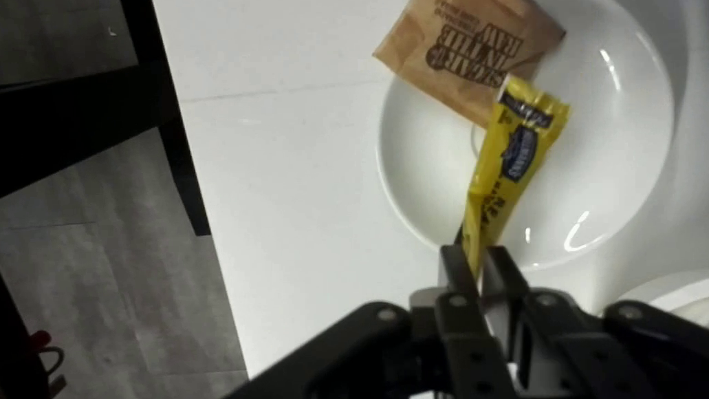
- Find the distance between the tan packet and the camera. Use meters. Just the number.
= 0.191
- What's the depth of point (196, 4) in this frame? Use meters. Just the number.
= 0.219
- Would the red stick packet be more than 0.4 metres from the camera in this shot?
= Can't see any red stick packet
